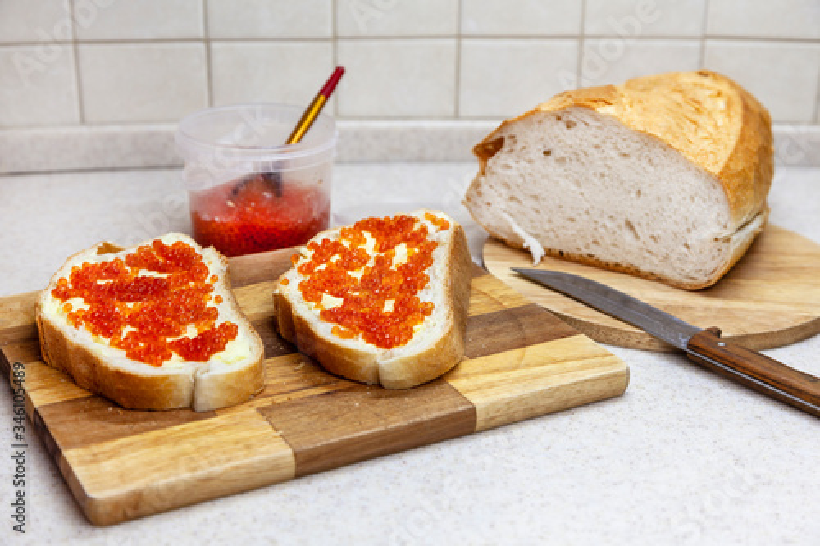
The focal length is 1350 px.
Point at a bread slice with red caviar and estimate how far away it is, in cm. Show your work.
Location: (151, 327)
Edges: (40, 294), (261, 359)
Size in the image = sqrt((261 - 40)^2 + (359 - 294)^2) = 230 px
Actual size ≈ 11.1 cm
Depth = focal length * actual size / size in the image = 1350 * 11.1 / 230 = 65.2 cm
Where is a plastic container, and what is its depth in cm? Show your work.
Location: (256, 176)
Edges: (179, 151), (328, 199)
Size in the image = sqrt((328 - 179)^2 + (199 - 151)^2) = 157 px
Actual size ≈ 9.2 cm
Depth = focal length * actual size / size in the image = 1350 * 9.2 / 157 = 79.1 cm
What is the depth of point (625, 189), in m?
0.77
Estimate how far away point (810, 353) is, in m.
0.71
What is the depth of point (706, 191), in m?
0.75
